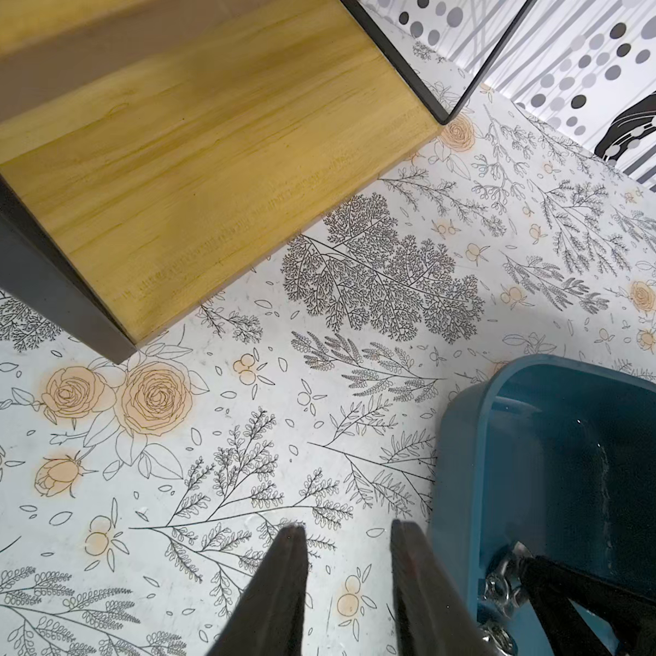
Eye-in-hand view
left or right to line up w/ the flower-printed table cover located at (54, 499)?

left

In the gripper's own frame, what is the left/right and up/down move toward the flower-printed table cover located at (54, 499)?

14.3cm left / 6.7cm down

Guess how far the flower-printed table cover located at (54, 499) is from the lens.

18.4cm

